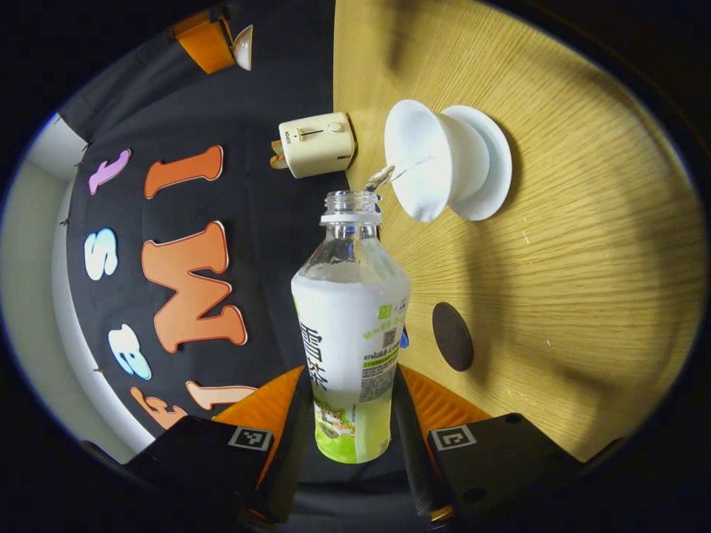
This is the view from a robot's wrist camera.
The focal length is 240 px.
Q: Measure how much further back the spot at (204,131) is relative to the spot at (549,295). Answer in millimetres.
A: 400 millimetres
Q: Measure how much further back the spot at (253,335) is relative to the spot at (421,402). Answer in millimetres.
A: 426 millimetres
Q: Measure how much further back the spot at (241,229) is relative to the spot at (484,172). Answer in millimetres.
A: 452 millimetres
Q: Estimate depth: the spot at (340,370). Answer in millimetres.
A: 90 millimetres
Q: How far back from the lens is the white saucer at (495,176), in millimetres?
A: 99 millimetres
